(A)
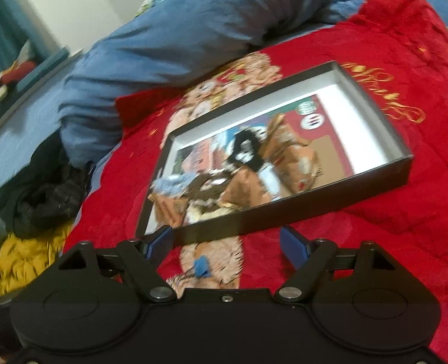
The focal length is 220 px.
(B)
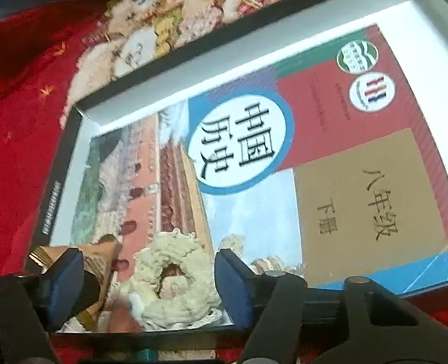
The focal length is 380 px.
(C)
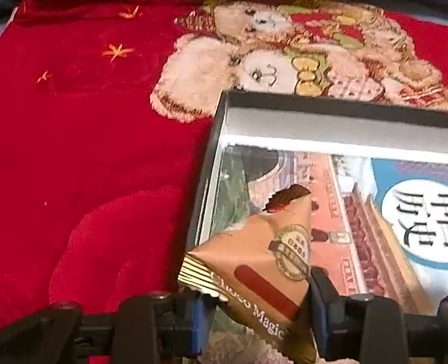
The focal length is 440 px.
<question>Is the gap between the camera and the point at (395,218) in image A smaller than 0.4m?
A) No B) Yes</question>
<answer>B)</answer>
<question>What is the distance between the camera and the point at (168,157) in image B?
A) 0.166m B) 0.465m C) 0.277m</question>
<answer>C)</answer>
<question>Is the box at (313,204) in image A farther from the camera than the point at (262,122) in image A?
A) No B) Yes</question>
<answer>A)</answer>
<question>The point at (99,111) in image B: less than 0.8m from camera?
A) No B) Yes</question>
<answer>B)</answer>
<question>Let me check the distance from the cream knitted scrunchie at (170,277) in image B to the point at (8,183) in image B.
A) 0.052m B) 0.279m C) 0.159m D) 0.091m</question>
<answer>B)</answer>
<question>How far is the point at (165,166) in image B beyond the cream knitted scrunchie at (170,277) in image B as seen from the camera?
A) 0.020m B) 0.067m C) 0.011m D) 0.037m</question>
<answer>B)</answer>
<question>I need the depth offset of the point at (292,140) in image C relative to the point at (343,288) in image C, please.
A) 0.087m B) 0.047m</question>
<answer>A)</answer>
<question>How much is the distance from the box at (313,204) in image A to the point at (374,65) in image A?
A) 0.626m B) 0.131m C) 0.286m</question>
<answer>C)</answer>
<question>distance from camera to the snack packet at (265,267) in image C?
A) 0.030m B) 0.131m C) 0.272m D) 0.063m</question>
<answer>B)</answer>
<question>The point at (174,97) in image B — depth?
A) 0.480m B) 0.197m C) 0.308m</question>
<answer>C)</answer>
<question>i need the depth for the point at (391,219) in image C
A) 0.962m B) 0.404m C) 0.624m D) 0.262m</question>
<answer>D)</answer>
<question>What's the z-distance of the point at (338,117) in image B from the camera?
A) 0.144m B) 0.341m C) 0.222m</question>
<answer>C)</answer>
